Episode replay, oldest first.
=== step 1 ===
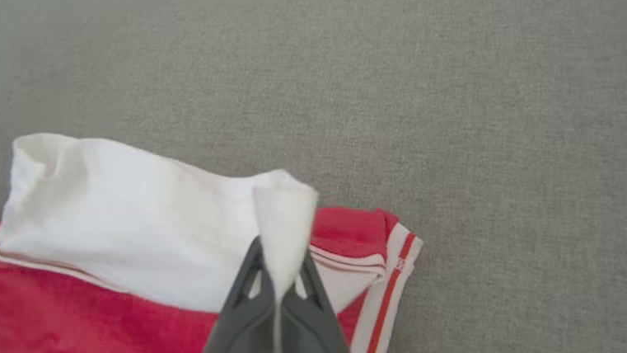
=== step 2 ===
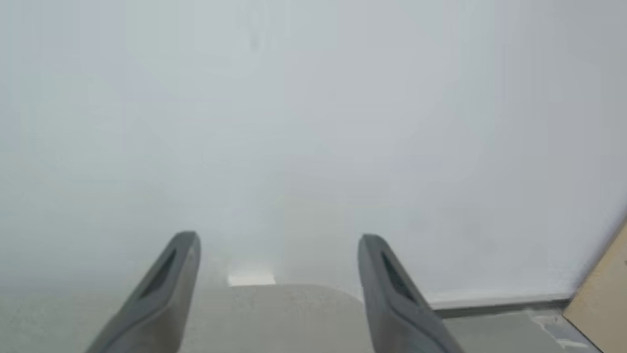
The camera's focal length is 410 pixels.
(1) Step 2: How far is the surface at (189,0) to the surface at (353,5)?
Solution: ~194 mm.
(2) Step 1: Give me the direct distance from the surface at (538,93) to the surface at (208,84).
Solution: ~196 mm.
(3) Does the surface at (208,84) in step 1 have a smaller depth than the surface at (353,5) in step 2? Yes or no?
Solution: Yes.
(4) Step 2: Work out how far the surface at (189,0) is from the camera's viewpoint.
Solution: ~440 mm.
